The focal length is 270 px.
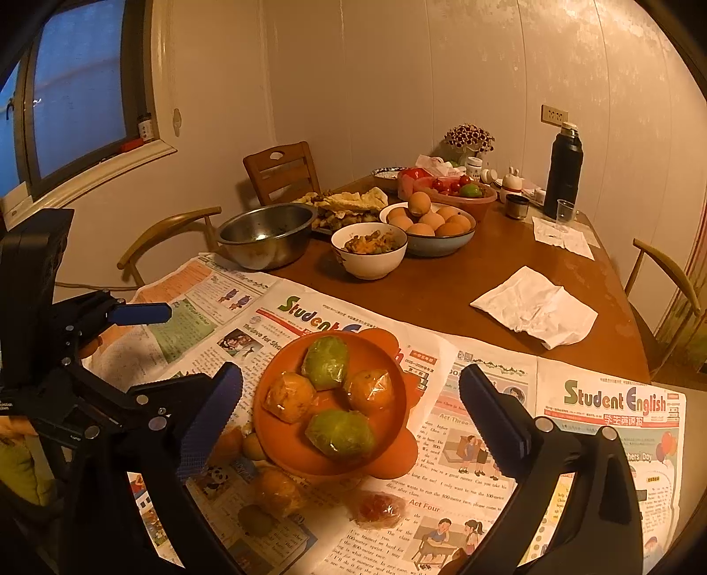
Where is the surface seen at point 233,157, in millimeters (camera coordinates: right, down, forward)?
(-563, -647, 1103)

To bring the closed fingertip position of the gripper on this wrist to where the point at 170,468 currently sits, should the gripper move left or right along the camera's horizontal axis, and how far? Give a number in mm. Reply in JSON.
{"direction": "left", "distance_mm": 48}

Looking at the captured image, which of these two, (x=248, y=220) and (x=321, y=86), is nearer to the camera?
(x=248, y=220)

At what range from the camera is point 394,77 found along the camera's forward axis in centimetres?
87.3

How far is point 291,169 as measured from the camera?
1199mm

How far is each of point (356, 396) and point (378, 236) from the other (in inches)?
11.59

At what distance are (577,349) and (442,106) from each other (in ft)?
3.402

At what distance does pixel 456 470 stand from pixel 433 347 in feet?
0.438

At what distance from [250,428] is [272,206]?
437 millimetres

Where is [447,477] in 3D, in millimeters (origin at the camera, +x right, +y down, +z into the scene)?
(79, 150, 171)

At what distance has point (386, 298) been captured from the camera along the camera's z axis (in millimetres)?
370

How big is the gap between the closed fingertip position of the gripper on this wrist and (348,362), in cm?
12.4

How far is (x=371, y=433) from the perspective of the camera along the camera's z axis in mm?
183

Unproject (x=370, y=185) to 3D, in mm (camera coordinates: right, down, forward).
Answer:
(69, -354, 853)

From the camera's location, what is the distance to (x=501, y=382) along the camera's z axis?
0.239m

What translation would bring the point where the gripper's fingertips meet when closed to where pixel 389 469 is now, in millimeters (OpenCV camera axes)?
(27, 91, 34)

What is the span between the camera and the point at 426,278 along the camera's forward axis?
40.1cm

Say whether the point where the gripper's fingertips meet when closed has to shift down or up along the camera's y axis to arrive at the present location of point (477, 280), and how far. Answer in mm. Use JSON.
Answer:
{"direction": "up", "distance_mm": 55}

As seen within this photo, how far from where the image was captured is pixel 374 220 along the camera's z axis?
553 millimetres

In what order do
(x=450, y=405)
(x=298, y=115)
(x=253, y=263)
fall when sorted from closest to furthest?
(x=450, y=405) < (x=253, y=263) < (x=298, y=115)

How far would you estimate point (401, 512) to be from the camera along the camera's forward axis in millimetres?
137

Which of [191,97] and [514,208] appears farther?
[191,97]

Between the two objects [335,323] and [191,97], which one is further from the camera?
[191,97]

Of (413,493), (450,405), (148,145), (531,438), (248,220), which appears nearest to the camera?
(531,438)

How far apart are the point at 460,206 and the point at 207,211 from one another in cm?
94.1

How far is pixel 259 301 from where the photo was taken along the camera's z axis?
14.76 inches

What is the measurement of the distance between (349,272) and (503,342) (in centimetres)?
23.4
